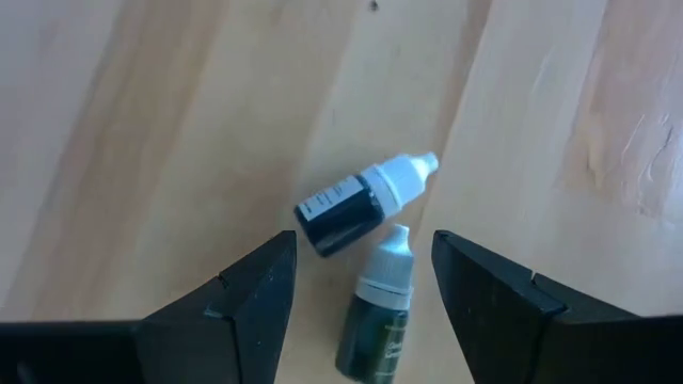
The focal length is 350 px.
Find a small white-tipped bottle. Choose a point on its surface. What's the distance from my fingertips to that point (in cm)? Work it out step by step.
Where the fingertips would meet: at (373, 251), depth ~ 10.9 cm
Small white-tipped bottle: at (343, 212), depth ~ 10.0 cm
Ahead = object depth - fingertip depth = 10.0 - 10.9 = -0.9 cm
Right of the fingertips ~ -1.0 cm
Down from the fingertips ~ -1.3 cm
Straight-line distance = sqrt(ahead**2 + right**2 + down**2) = sqrt((-0.9)**2 + (-1.0)**2 + (-1.3)**2) = 1.9 cm
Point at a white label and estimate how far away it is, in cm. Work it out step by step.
Position in the image: (328, 197)
Edges: (303, 212), (358, 180)
Span in pixels = sqrt((358 - 303)**2 + (212 - 180)**2) = 64 px
True span ~ 1.9 cm
Distance from the camera = focal length * true span / span in pixels = 350 * 1.9 / 64 = 10.4 cm
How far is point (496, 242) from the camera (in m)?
0.123
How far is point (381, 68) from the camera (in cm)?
12.4
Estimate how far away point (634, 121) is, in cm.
13.1
